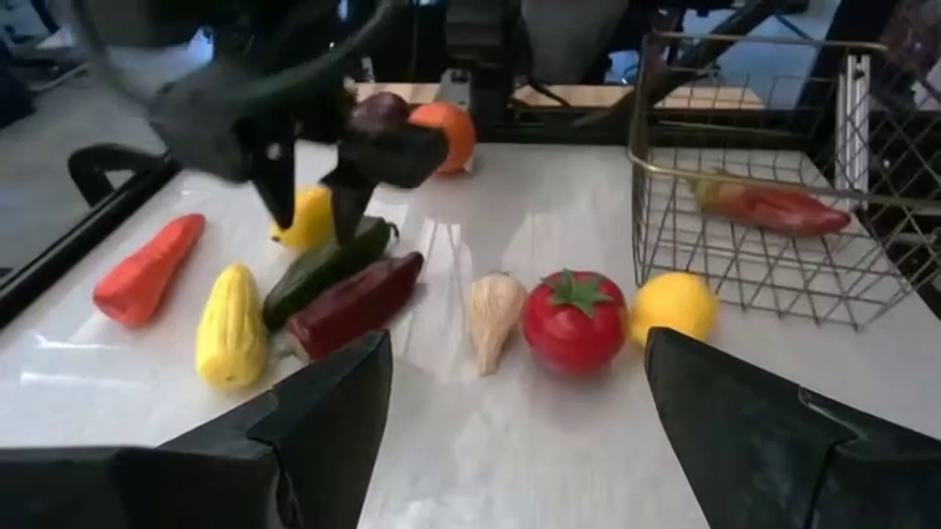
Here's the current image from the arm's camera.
Robot gripper question: is the red tomato @ (x=574, y=309) more than 30 cm from the fingertips in a straight line? Answer: No
Which way, right or left, should the yellow lemon @ (x=674, y=301) be shifted to be centred horizontally in the image? Answer: Left
Is advancing the gripper 11 cm too little to take its fingertips up to the yellow lemon @ (x=674, y=301)? Answer: Yes
